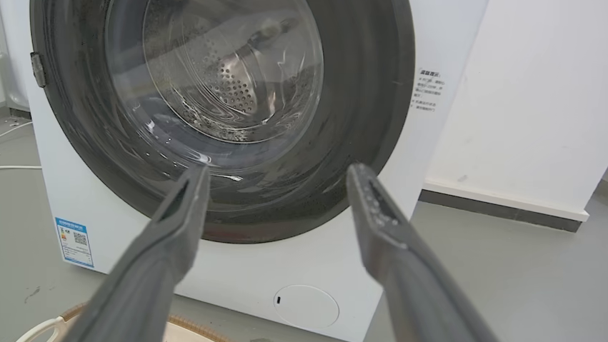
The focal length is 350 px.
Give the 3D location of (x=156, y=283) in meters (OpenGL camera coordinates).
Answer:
(-0.033, -0.025, -0.078)

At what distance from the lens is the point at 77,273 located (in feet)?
2.34

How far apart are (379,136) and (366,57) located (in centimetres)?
8.9

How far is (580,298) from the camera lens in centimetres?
89.5

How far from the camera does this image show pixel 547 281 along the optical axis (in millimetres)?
932

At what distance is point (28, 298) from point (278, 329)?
493 millimetres

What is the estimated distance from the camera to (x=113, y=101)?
19.09 inches

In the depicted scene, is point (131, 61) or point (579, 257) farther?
point (579, 257)

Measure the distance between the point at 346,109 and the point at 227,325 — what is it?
491mm

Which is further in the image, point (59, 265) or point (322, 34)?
point (59, 265)

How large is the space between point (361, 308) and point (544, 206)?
0.81m

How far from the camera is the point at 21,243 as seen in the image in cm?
75.8

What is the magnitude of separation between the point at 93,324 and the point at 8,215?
1.05m

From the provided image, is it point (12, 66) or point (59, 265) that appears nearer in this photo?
point (59, 265)

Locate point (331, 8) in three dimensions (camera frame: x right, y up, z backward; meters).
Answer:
(0.029, 0.172, -0.369)

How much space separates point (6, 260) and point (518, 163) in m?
1.33

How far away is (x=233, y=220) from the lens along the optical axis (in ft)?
1.67

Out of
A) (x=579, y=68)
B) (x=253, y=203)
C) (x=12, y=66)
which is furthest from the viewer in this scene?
(x=12, y=66)

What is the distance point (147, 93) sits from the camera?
50.4cm

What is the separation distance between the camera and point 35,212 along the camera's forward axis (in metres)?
0.85

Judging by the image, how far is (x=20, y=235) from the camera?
0.78 metres

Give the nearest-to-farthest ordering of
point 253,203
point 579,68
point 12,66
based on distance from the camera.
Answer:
point 253,203, point 579,68, point 12,66

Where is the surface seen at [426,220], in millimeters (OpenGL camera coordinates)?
(362, -148, -1097)
